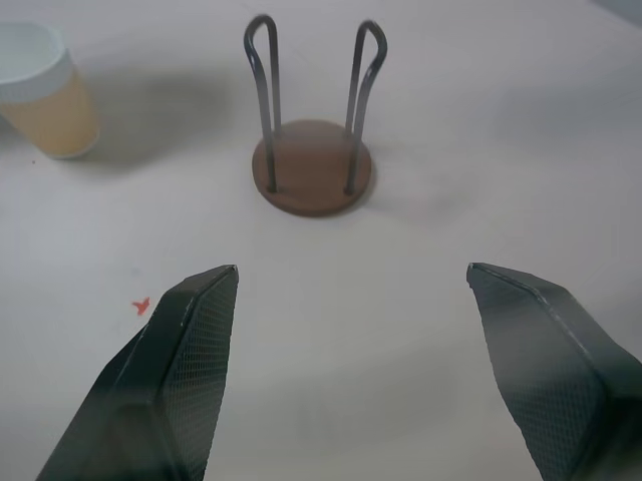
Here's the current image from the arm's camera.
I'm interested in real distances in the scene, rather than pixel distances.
Between the spot at pixel column 258, row 166 and the spot at pixel column 391, row 190, how far is it? Use a full sentence.
In the real scene, the spot at pixel column 391, row 190 and the spot at pixel column 258, row 166 are separated by 11.7 centimeters, point to point.

Between the spot at pixel column 64, row 51 and the spot at pixel column 396, row 200, how far is it? Use a full sentence.
In the real scene, the spot at pixel column 396, row 200 and the spot at pixel column 64, row 51 are separated by 27.8 centimeters, point to point.

Between the spot at pixel column 159, row 166 and the spot at pixel column 563, row 419, how far is it? Use a full sentence.
In the real scene, the spot at pixel column 563, row 419 and the spot at pixel column 159, row 166 are separated by 34.2 centimeters, point to point.

distance camera the spot at pixel column 64, row 51
Use a full sentence.
The spot at pixel column 64, row 51 appears at a camera distance of 28.5 centimeters.

